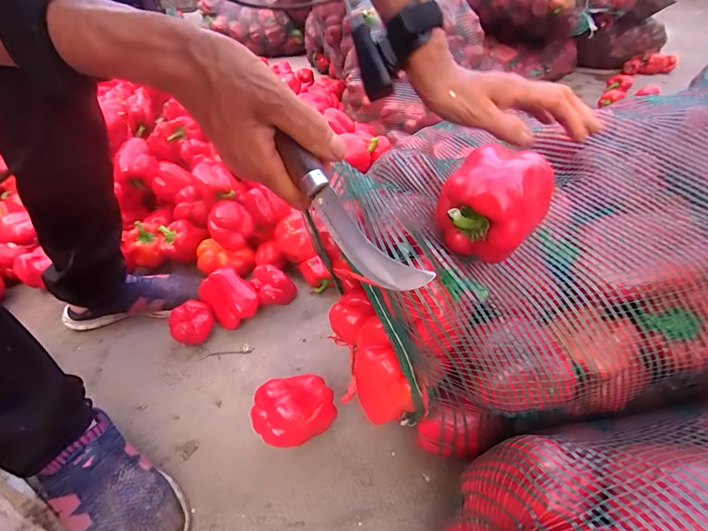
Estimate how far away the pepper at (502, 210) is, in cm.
27.9
